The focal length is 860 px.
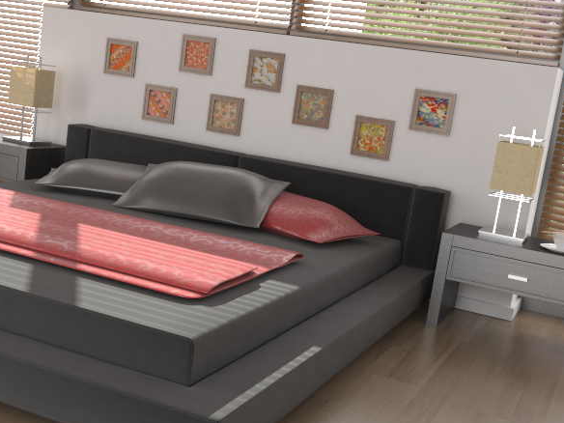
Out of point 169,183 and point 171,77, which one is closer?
point 169,183

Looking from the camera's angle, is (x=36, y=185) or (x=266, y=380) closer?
(x=266, y=380)

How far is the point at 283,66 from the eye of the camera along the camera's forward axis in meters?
4.46

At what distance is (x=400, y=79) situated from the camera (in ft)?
13.9

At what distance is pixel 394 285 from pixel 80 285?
158 centimetres

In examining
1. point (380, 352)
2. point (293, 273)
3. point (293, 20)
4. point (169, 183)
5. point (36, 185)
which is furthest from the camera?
point (293, 20)

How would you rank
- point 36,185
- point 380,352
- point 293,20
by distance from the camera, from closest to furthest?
point 380,352 → point 36,185 → point 293,20

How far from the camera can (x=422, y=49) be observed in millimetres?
4445

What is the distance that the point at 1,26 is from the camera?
216 inches

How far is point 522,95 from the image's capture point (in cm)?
403

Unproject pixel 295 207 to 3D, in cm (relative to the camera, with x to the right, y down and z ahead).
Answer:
(6, -2, 381)

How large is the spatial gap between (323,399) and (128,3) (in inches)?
124

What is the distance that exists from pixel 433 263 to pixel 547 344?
0.63 meters

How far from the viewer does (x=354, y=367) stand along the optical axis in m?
3.11

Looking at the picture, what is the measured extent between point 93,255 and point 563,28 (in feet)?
8.70

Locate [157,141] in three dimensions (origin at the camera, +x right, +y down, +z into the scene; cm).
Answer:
(-67, -37, 458)

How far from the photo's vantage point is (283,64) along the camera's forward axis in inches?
176

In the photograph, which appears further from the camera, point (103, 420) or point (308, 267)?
point (308, 267)

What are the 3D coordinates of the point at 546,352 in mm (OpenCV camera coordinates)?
(1121, 602, 3664)

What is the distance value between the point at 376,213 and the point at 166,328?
2083 millimetres

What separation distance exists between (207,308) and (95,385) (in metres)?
0.46

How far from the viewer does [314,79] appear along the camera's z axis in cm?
441

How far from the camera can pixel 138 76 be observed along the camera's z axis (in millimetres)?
4801
